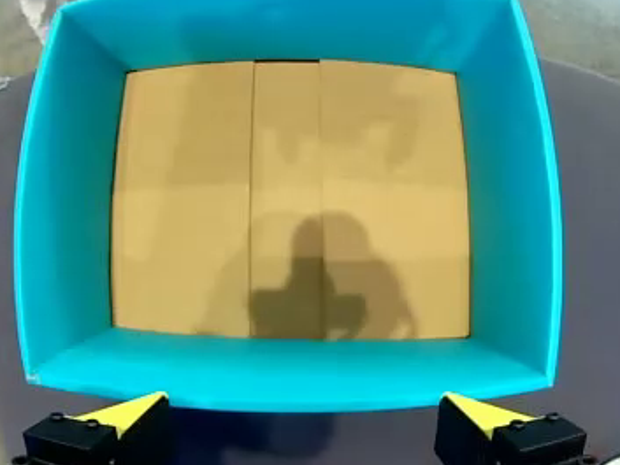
- Estimate how far from the lens the point at (67, 336) is.
Options: 18.9 in | 9.9 in
- 9.9 in
- Compare the point at (531, 341) with the point at (7, 271): which one is closer to the camera?
Options: the point at (531, 341) | the point at (7, 271)
- the point at (531, 341)
- camera to the point at (125, 307) distance pls
Options: 52.0 in | 103.8 in | 13.1 in | 26.1 in
- 13.1 in
- Depth to the point at (232, 443), please.
Options: 12.9 in | 5.9 in
- 12.9 in
- Looking at this photo, what's the depth of the point at (608, 385)?
Options: 21.9 in | 13.2 in
- 13.2 in
